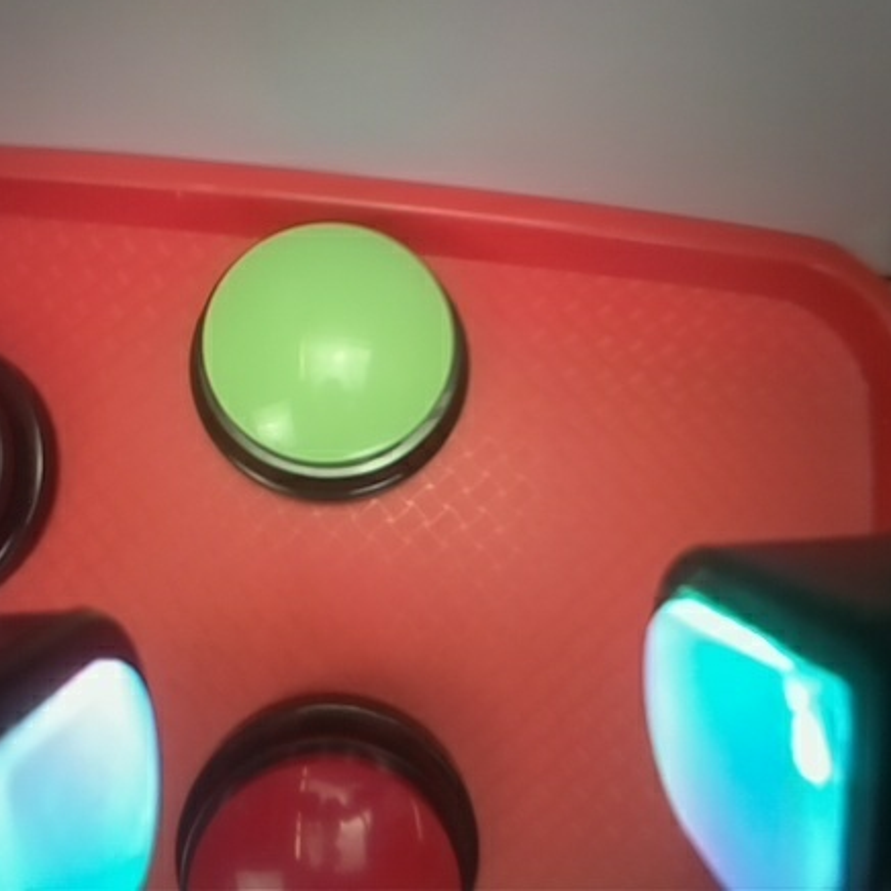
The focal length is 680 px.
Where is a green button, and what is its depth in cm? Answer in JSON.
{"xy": [330, 348], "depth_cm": 19.8}
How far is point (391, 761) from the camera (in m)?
0.186
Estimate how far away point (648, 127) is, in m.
0.198
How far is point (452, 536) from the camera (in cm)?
22.3
